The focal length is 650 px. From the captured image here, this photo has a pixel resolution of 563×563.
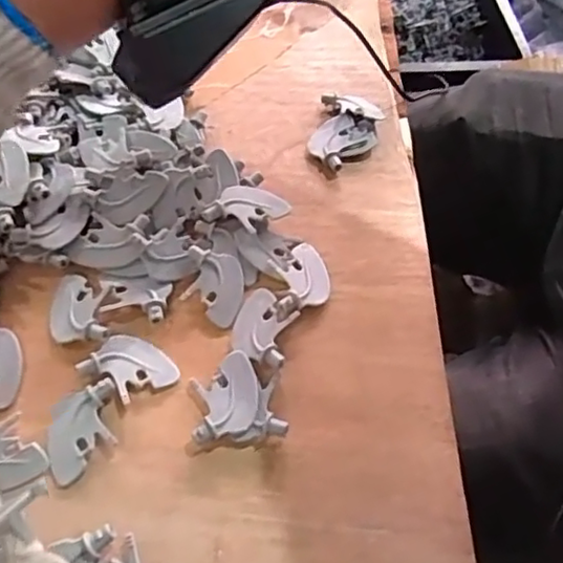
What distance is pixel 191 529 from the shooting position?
312 mm

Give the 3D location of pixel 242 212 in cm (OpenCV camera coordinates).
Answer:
(-2.3, -4.2, 39.0)

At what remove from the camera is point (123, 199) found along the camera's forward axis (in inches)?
15.37

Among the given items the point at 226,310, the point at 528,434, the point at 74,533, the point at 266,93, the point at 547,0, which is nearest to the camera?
the point at 74,533

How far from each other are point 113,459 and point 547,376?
0.914ft

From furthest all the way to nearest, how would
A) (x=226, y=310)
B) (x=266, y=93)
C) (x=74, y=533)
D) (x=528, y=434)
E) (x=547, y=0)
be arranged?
1. (x=547, y=0)
2. (x=266, y=93)
3. (x=528, y=434)
4. (x=226, y=310)
5. (x=74, y=533)

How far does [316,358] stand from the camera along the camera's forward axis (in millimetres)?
357

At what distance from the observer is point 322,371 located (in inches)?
13.92

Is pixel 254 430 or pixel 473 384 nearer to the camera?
pixel 254 430

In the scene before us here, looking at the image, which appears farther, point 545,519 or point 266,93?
point 266,93

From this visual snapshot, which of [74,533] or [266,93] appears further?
[266,93]

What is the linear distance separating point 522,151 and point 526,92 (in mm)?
52

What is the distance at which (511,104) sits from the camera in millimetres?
513

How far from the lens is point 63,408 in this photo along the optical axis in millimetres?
338

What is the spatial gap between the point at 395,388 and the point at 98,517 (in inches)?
6.16

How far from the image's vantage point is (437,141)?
518 millimetres

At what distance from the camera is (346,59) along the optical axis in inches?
19.33

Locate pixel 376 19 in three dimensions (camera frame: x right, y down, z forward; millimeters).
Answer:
(80, -219, 520)

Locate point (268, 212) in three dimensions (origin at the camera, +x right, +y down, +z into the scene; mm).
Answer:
(-7, -42, 391)

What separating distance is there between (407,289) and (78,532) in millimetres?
209

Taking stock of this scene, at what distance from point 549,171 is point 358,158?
18.3 cm

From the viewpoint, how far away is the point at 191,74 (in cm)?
26.1

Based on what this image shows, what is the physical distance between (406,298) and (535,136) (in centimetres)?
22.0
